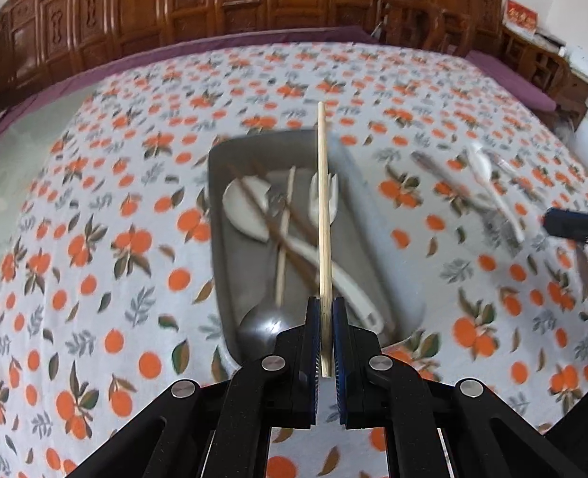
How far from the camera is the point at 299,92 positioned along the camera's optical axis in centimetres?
42.1

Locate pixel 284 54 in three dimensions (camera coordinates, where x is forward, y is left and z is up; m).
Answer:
(0.535, 0.031, 0.393)

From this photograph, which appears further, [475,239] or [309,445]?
[475,239]

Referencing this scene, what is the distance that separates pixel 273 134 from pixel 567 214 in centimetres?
26.0

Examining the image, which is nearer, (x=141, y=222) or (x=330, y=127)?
(x=141, y=222)

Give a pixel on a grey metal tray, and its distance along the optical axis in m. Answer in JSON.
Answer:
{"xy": [233, 272], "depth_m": 0.235}

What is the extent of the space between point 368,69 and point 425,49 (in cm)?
42.0

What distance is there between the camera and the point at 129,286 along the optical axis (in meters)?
0.228

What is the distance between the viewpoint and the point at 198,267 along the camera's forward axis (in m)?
0.241

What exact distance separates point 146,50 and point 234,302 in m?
1.286

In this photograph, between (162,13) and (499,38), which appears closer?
(162,13)

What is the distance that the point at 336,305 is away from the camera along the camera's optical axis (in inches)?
4.49

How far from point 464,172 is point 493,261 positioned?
0.134 m

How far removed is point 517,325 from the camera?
7.89 inches

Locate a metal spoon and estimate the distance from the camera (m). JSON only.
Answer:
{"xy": [261, 329], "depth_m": 0.203}

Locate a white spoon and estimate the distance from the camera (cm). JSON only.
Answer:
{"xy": [252, 215], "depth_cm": 24.2}

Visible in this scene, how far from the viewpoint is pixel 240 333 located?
0.201 metres

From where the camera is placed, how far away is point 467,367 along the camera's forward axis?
0.185m

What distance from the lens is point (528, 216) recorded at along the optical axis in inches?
10.91

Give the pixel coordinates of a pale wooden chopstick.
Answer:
(324,205)

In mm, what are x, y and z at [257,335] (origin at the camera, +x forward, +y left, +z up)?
(200, 27, -68)
